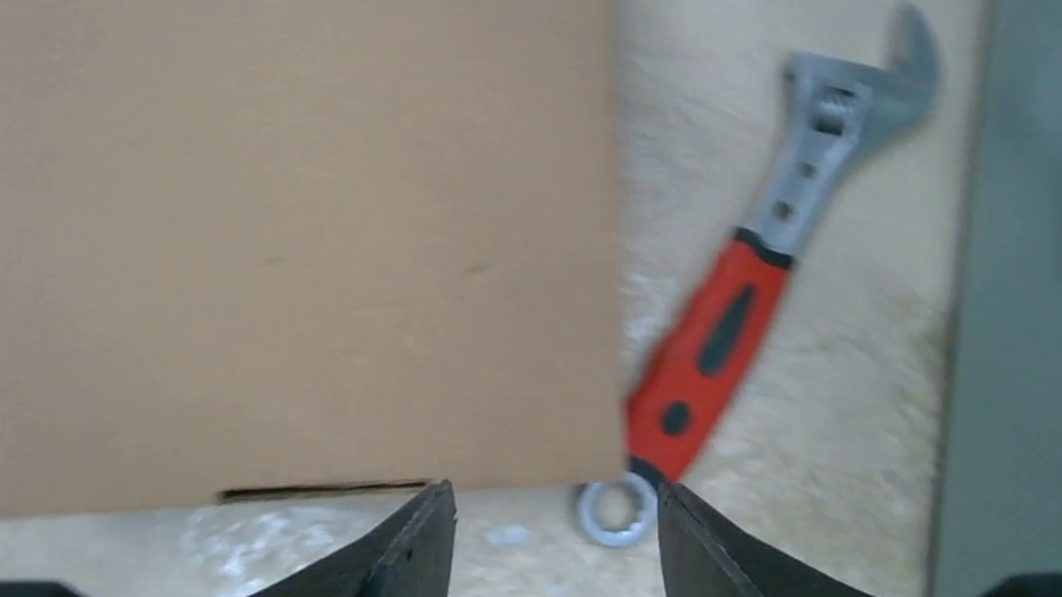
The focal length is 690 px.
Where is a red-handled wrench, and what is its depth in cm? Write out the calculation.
Pixel: (858, 102)
Endpoints: (579, 504), (913, 7)
Size in the image = sqrt((913 - 579)^2 + (504 - 7)^2) = 599 px
Physical size: about 25.8 cm
Distance from the camera = focal length * physical size / size in the image = 690 * 25.8 / 599 = 29.7 cm
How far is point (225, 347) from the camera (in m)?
0.196
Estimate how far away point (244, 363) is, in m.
0.197
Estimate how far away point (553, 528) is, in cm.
27.3
